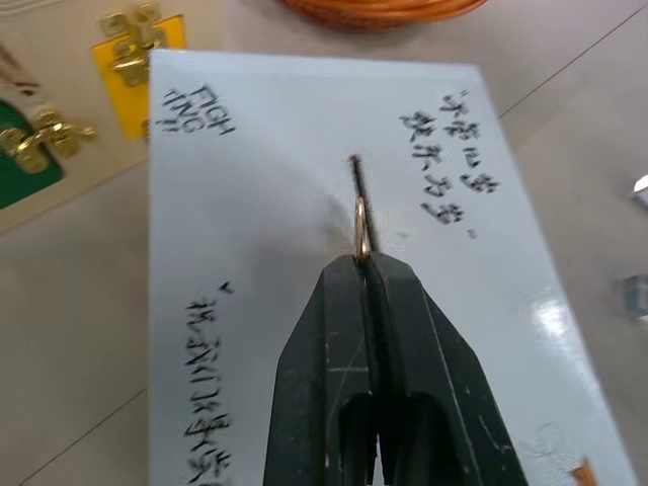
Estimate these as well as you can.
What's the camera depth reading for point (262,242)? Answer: Depth: 123 millimetres.
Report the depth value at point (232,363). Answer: 105 millimetres from the camera.
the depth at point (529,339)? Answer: Approximately 133 millimetres.
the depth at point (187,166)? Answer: It's 130 millimetres away.
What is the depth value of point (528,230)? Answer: About 149 millimetres.
